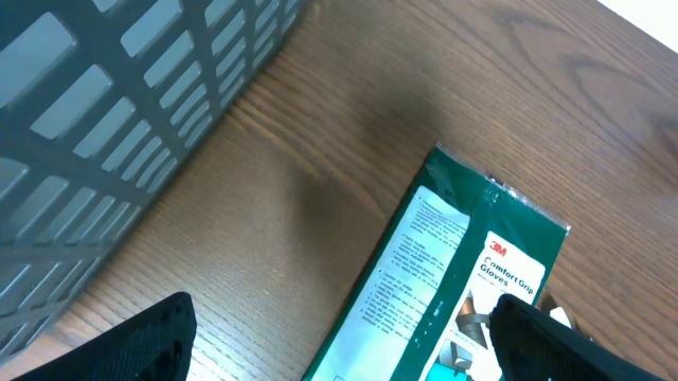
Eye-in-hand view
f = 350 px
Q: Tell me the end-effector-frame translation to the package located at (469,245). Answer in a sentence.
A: Using the gripper's own axes, the move from the fingertips to the package located at (469,245) is 10.6 cm to the right, 9.1 cm down and 16.2 cm forward.
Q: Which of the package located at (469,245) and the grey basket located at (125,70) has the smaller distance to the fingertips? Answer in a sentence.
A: Go with the grey basket.
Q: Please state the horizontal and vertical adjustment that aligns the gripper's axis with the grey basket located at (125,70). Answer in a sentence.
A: Go 7.3 cm to the left and 5.8 cm up.
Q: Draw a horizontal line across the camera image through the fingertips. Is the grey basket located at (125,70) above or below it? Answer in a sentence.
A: In the camera image, the grey basket located at (125,70) is above the fingertips.
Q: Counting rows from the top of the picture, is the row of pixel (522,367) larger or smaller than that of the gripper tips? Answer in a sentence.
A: The row number is larger for pixel (522,367).
